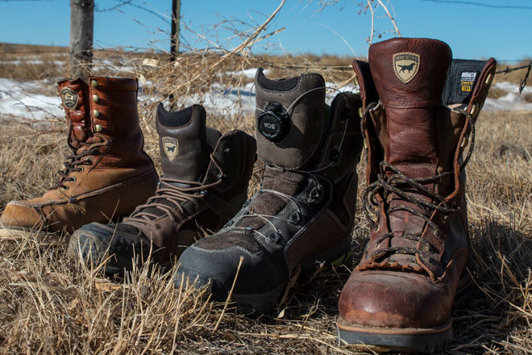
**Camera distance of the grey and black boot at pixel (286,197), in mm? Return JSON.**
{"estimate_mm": 861}

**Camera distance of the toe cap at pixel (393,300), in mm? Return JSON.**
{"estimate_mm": 700}

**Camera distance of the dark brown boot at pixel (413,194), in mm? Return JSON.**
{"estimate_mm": 791}

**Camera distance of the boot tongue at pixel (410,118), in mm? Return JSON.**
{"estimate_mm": 766}

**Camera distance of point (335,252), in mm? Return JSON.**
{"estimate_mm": 908}

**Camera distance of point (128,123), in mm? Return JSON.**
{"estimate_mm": 1059}

